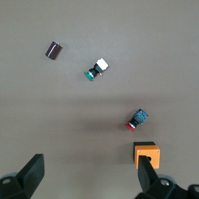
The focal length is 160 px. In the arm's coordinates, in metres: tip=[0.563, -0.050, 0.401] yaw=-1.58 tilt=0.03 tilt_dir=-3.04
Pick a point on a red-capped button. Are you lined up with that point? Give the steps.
Red-capped button: at (136, 120)
Going straight down, the gripper lands at: (98, 100)
Gap right in the image: about 0.130 m
Gap up in the image: about -0.069 m
Image right, in the arm's axes = (cos(yaw), sin(yaw)) = (cos(-1.58), sin(-1.58)) = (-0.009, -1.000)
Image up, in the arm's axes = (-sin(yaw), cos(yaw)) = (1.000, -0.009)
Move = gap right * image right + gap up * image up = 0.130 * (-0.009, -1.000) + (-0.069) * (1.000, -0.009) = (-0.070, -0.129) m
Goal = tip + move = (0.563, -0.050) + (-0.070, -0.129) = (0.493, -0.179) m
Length of the move = sqrt((-0.070)^2 + (-0.129)^2) = 0.147 m
Lined up (within 0.02 m)? 0.147 >= 0.02, so no
